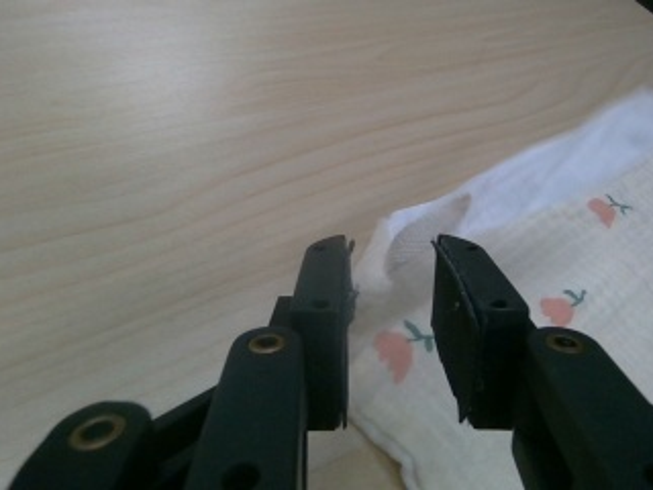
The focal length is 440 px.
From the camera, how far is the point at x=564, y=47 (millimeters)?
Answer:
341 mm.
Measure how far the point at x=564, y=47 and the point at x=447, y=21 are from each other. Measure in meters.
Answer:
0.107 m.
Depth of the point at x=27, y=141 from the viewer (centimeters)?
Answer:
16.8 cm.
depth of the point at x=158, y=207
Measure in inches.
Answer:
6.5 in.
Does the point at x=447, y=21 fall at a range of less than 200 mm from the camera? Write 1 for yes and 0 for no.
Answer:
0
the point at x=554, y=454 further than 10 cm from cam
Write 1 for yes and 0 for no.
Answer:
0
